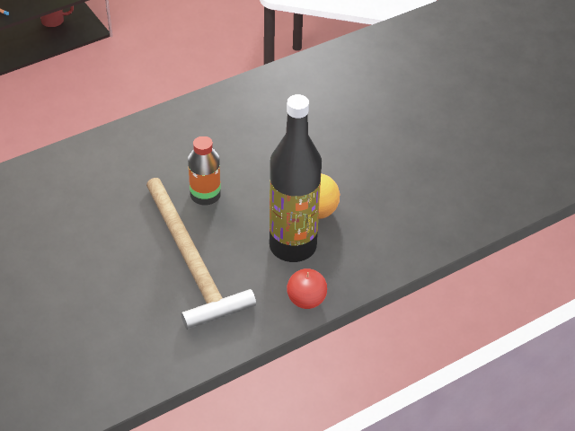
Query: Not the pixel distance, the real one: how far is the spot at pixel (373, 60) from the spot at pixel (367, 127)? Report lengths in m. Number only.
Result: 0.19
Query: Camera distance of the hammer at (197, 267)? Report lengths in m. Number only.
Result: 1.67
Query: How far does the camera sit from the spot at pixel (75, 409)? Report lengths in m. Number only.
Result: 1.52
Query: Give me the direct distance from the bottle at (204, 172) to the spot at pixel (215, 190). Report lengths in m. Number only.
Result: 0.05
